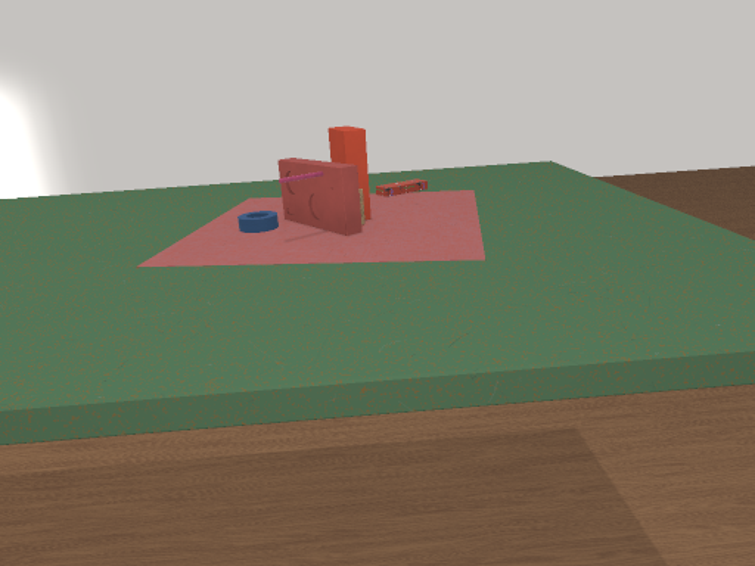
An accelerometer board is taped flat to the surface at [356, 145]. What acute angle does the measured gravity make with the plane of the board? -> 0 degrees
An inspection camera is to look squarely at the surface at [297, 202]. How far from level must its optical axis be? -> 1 degree
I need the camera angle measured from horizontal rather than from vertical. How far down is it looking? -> 19 degrees
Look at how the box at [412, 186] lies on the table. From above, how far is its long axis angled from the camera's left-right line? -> 33 degrees
